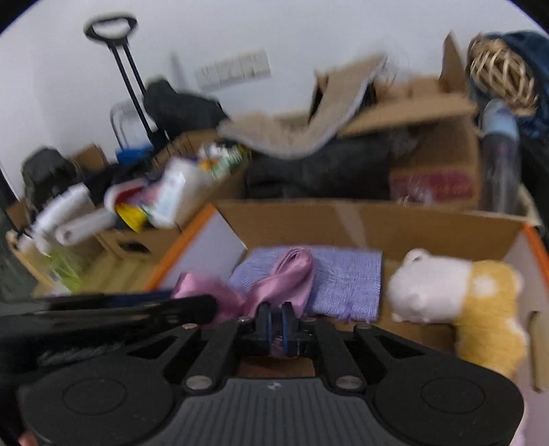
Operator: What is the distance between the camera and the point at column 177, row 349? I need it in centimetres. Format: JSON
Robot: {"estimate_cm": 7.1}
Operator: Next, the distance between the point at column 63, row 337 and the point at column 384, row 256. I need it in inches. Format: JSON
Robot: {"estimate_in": 10.0}
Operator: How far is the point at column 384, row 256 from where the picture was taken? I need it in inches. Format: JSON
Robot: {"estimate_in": 9.2}
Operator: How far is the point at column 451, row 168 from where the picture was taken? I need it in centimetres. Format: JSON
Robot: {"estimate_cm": 29.8}
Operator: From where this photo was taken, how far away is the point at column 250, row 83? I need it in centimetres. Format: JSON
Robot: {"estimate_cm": 66.5}
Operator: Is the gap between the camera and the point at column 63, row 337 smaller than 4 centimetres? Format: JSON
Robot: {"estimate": false}
